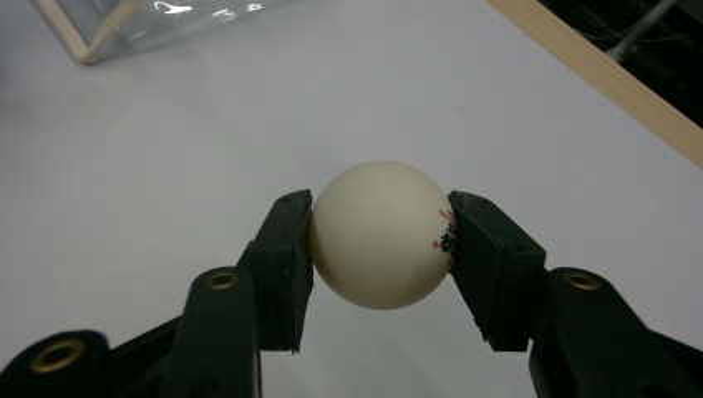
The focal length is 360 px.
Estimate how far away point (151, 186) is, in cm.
22.3
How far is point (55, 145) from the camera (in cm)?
22.6
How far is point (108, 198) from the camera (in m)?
0.216
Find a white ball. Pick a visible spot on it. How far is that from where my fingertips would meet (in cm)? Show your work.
Where the fingertips would meet: pixel (379, 219), depth ≈ 11.2 cm
White ball: pixel (382, 219), depth ≈ 8.4 cm
Forward = object depth - fingertip depth = 8.4 - 11.2 = -2.8 cm
Right of the fingertips ≈ -0.2 cm
Down from the fingertips ≈ -0.2 cm
Straight-line distance = √(forward² + right² + down²) = √((-2.8)² + (-0.2)² + (-0.2)²) = 2.8 cm
